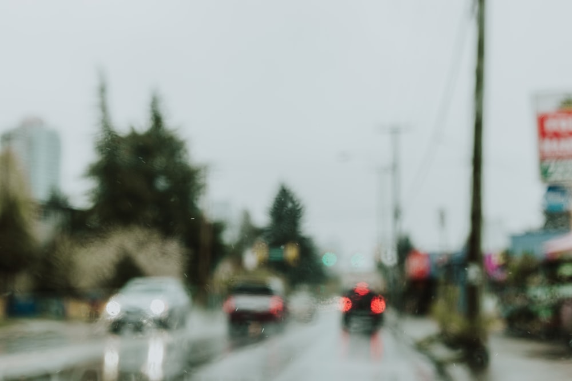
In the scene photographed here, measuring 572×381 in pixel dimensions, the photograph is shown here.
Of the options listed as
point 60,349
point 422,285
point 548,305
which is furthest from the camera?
point 422,285

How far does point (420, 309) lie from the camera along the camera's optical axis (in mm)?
48344

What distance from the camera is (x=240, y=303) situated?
28.0 metres

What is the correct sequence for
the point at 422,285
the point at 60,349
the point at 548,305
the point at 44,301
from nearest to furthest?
the point at 60,349, the point at 548,305, the point at 44,301, the point at 422,285

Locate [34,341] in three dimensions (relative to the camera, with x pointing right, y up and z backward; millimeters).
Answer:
(-6957, -4195, -20938)

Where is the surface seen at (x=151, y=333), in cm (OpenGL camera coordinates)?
(-411, -440, -2317)

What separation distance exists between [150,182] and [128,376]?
38194 mm

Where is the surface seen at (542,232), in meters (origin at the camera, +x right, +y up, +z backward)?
(12.54, -2.07, -36.97)

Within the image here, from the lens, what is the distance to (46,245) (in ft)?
138

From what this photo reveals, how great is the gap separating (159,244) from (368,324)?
15.7m

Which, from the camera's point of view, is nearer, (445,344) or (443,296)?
(445,344)

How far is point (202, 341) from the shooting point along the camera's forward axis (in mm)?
21141

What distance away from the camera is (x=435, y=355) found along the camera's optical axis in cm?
1652

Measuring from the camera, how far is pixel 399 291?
147 feet

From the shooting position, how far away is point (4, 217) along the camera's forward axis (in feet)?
120

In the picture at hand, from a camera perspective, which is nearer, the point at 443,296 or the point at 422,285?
the point at 443,296

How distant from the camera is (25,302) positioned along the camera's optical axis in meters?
37.3

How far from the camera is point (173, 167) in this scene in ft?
165

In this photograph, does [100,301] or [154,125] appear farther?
[154,125]

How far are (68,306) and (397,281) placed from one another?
77.3 ft

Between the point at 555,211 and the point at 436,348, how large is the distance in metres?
6.39

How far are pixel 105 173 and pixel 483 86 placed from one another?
33498 mm

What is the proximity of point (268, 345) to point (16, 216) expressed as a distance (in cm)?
2063
